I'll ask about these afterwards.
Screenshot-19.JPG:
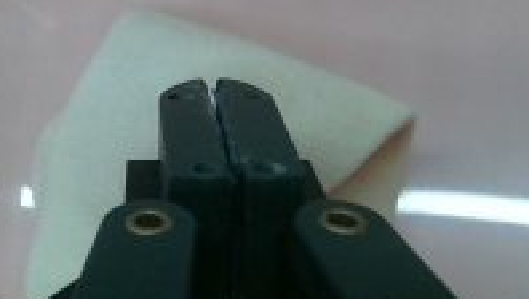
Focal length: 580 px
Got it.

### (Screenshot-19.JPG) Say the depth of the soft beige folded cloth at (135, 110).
about 0.145 metres

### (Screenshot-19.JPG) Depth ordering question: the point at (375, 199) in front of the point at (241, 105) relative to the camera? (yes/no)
no

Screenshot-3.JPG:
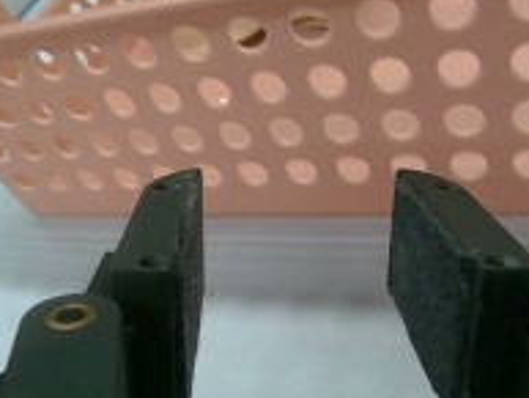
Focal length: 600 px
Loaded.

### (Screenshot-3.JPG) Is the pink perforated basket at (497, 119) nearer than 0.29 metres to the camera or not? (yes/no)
yes

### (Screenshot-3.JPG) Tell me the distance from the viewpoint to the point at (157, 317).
about 0.076 metres

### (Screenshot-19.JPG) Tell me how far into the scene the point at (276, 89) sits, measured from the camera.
about 0.147 metres

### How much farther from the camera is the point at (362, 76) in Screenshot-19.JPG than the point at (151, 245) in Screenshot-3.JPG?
0.074 metres

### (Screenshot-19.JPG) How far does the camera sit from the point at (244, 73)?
about 0.154 metres

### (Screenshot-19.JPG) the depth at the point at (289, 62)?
about 0.155 metres

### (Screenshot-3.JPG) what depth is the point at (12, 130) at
about 0.187 metres

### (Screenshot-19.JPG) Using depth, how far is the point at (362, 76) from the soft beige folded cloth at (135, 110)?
about 0.059 metres

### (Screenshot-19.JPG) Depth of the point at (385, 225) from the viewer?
about 0.076 metres

